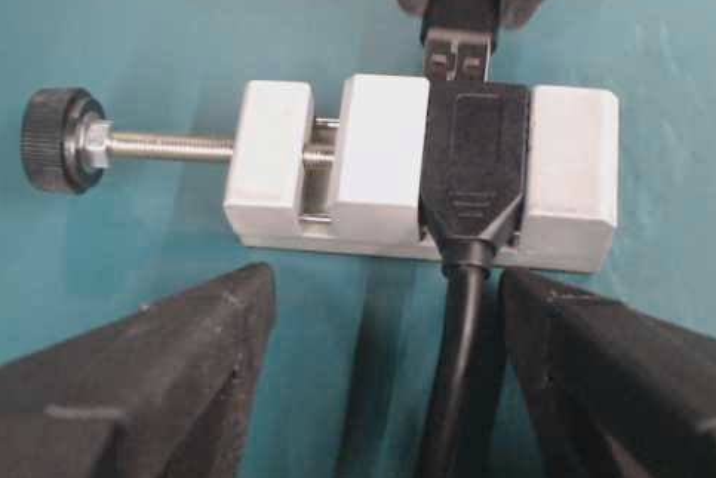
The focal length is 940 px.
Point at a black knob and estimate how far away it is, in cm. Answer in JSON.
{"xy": [57, 113], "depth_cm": 16.7}
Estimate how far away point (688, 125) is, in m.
0.188
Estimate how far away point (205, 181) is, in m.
0.189
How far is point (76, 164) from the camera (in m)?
0.169
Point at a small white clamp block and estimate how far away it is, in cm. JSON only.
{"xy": [264, 180], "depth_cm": 16.4}
